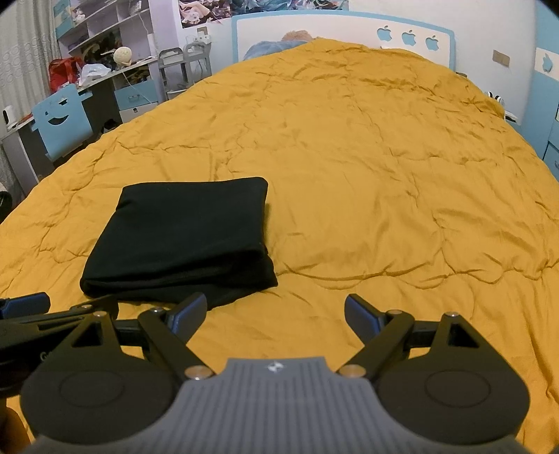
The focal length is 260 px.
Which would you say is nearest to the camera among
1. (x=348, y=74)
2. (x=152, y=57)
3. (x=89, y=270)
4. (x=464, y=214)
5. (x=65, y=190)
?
(x=89, y=270)

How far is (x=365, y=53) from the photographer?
1.13m

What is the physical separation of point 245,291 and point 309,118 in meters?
0.59

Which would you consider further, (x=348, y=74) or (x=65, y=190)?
(x=348, y=74)

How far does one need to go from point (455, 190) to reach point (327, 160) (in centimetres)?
27.7

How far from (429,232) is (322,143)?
336 millimetres

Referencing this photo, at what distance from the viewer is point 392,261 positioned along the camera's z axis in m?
0.33

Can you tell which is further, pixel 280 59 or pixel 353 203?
pixel 280 59

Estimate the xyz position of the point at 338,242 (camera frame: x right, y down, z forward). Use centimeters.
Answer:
(8.5, 1.3, 35.6)

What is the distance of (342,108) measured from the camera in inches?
31.00

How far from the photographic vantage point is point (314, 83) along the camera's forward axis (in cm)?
100.6

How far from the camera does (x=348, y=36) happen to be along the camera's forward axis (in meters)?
1.38

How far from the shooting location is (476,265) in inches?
11.86

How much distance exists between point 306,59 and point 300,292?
125.9 centimetres

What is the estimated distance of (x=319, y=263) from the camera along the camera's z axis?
1.089 feet

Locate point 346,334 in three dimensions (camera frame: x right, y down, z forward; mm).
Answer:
(72, 104, 252)

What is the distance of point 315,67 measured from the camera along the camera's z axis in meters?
1.09

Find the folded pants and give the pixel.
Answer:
(181, 237)
